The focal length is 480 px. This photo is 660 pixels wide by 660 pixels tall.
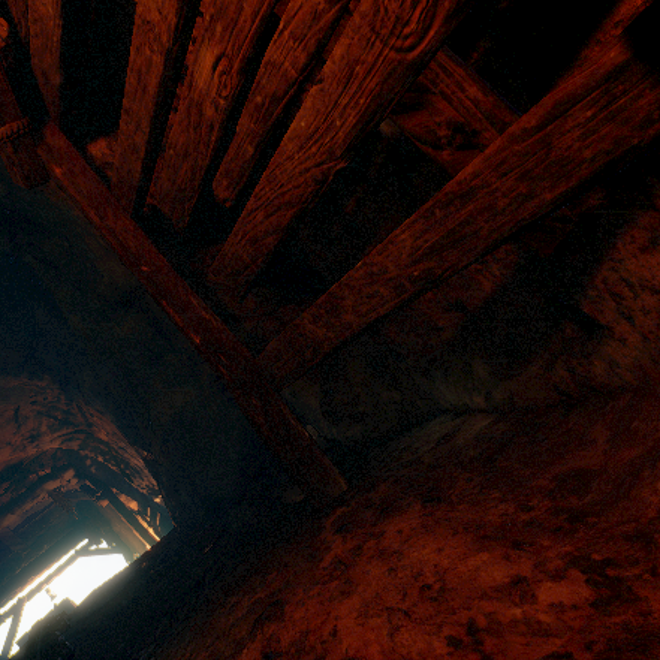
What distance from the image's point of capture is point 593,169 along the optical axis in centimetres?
130

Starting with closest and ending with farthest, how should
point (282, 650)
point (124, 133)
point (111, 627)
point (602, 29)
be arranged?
point (602, 29) < point (282, 650) < point (124, 133) < point (111, 627)

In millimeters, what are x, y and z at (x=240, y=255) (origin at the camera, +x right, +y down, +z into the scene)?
(-456, -360, 2386)

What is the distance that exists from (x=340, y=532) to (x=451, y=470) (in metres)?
0.59

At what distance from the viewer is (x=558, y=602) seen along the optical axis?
131 cm

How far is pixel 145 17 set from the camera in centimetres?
195

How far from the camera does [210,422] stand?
5193 mm

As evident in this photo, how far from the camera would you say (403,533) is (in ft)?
6.19

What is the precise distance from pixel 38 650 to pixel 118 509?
23.0 feet

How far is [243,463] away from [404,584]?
376 cm

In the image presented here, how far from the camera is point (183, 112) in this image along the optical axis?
212 centimetres

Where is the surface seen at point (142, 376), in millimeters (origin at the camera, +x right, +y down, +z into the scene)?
(-2255, 564, 5485)

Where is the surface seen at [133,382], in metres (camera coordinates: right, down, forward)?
(-2.44, 0.65, 5.63)

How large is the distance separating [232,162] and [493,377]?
5.14 feet

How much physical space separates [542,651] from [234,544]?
2.86 metres

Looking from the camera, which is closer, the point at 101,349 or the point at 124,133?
the point at 124,133

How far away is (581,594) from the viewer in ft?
4.23

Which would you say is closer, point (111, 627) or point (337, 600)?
point (337, 600)

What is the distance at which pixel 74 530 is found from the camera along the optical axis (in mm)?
13107

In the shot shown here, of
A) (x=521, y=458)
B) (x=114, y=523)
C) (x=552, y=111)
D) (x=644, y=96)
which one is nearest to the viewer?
(x=644, y=96)

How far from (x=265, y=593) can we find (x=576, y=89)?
212cm

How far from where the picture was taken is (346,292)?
6.67 feet

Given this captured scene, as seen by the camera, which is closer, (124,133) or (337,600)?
(337,600)
